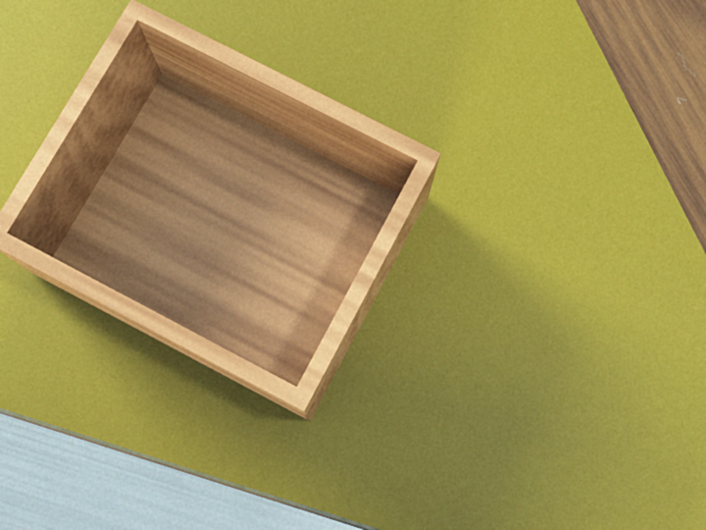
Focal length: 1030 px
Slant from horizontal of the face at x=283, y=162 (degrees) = 0
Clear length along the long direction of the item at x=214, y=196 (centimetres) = 8.4
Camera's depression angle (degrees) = 78
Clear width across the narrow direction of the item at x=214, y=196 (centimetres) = 6.6
